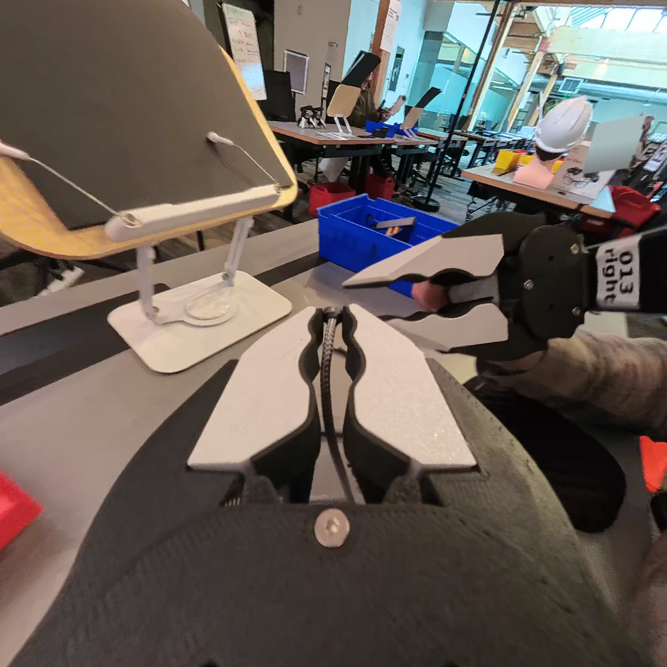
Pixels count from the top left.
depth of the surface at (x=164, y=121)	30cm.
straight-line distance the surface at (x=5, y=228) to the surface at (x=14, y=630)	27cm.
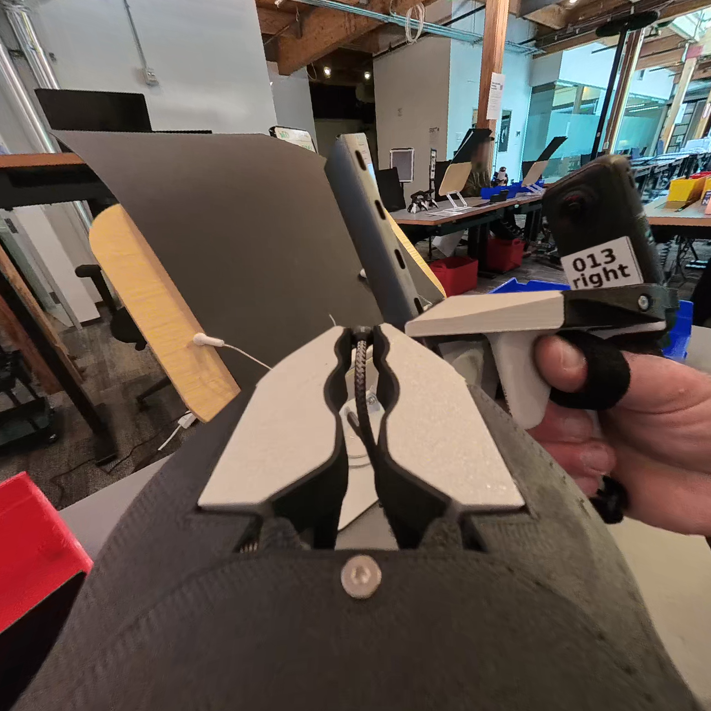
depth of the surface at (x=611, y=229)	18cm.
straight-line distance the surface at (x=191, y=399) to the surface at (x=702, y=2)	806cm.
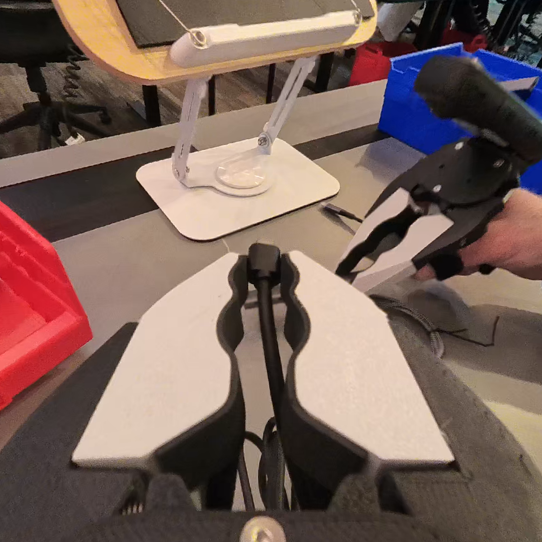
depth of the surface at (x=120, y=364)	8cm.
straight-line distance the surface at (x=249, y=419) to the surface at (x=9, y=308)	22cm.
